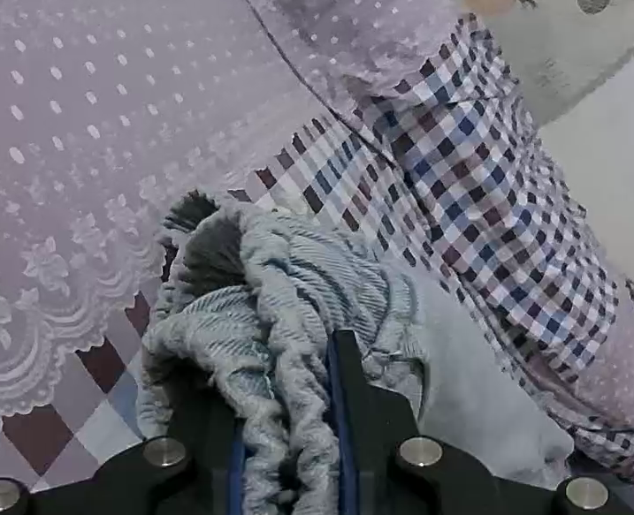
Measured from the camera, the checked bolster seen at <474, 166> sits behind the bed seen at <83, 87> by 0.51 m.
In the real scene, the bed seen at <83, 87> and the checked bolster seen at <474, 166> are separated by 0.64 m, point to point.
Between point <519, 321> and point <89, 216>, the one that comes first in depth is point <89, 216>.
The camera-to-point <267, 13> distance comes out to 0.67 m.
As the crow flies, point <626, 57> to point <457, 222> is 0.74 m.
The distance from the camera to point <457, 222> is 0.85 m.
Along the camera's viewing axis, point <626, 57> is 1.12 m out.
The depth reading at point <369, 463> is 0.08 m.
